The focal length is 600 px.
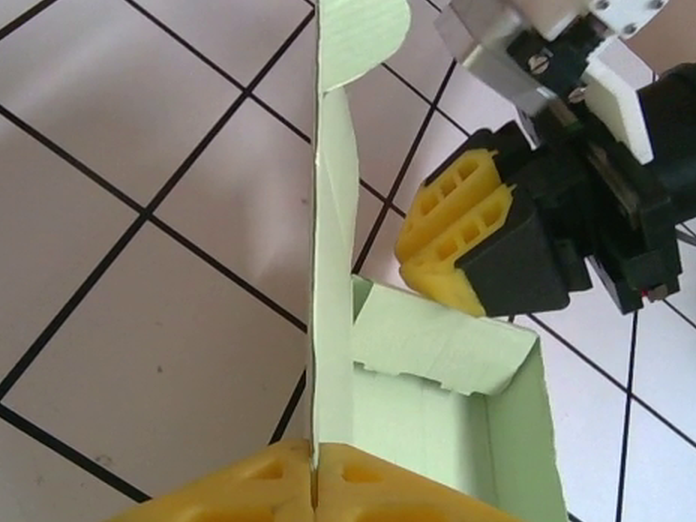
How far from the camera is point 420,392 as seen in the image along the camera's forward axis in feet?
0.969

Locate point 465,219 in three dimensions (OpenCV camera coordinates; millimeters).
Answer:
(48, -17, 249)

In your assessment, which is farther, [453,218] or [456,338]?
[456,338]

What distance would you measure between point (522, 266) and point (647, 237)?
45 millimetres

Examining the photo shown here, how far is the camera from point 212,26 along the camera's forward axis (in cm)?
32.5

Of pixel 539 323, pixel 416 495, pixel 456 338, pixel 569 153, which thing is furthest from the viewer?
pixel 539 323

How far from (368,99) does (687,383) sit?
11.66 inches

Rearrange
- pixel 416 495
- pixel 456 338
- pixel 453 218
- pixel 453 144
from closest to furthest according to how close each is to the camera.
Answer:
pixel 416 495, pixel 453 218, pixel 456 338, pixel 453 144

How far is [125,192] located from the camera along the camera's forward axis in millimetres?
256

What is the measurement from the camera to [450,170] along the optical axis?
271mm

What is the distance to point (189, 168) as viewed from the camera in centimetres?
28.0

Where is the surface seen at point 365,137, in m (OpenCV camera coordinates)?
(0.010, -0.074, 0.355)

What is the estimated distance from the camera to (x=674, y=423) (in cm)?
40.3

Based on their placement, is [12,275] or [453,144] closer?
[12,275]

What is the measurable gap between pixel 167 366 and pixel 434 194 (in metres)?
0.139

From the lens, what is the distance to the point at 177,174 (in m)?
0.275

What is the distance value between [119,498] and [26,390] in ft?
0.169

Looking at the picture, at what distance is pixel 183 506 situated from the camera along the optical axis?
2.75 inches

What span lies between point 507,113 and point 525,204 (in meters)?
0.241

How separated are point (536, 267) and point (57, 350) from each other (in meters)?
0.189

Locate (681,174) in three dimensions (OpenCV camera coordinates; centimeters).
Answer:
(12.4, -3.2, 22.9)

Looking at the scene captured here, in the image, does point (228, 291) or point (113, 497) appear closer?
point (113, 497)

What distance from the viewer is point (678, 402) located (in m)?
0.415
